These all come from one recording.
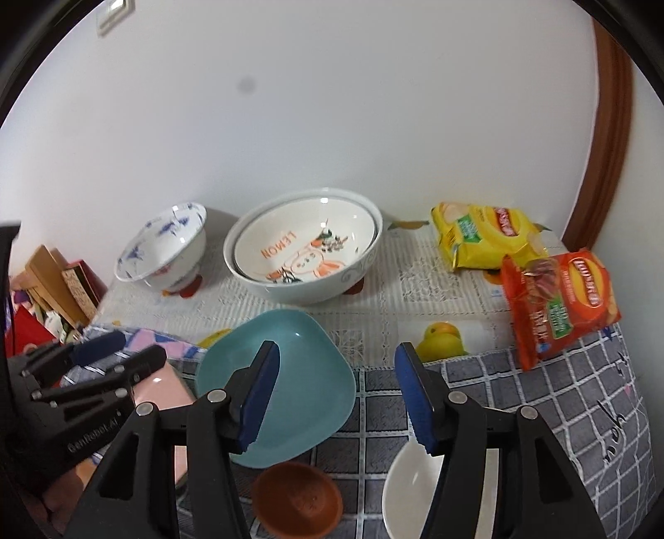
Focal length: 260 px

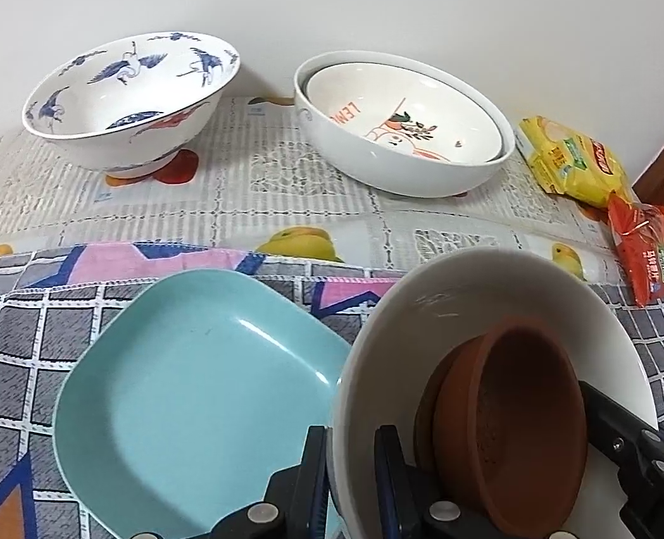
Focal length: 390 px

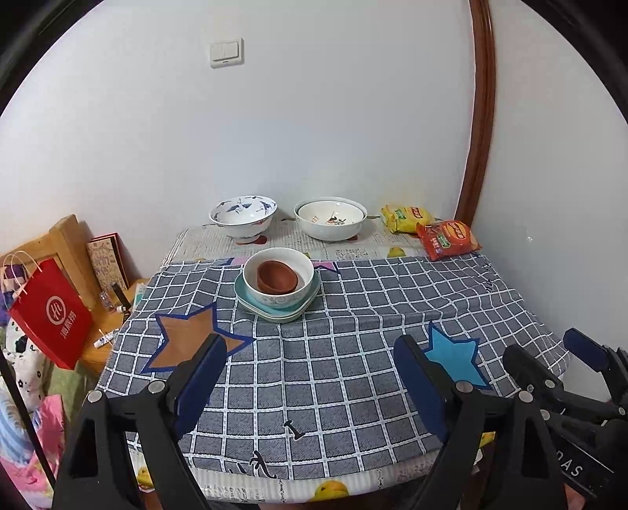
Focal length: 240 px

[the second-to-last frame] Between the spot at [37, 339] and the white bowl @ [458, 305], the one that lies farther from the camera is the spot at [37, 339].
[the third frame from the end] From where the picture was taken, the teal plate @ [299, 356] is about 25 cm away.
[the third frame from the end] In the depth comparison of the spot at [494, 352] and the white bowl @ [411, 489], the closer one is the white bowl @ [411, 489].
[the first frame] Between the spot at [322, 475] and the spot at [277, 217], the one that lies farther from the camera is the spot at [277, 217].
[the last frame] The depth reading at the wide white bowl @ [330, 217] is 71 cm.
